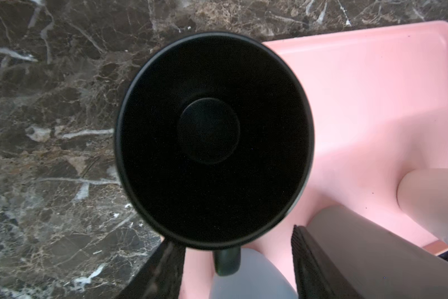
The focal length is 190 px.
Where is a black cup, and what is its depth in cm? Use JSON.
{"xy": [213, 135], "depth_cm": 17.0}
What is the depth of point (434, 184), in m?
0.203
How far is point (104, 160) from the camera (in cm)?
16.6
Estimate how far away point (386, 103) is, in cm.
22.6
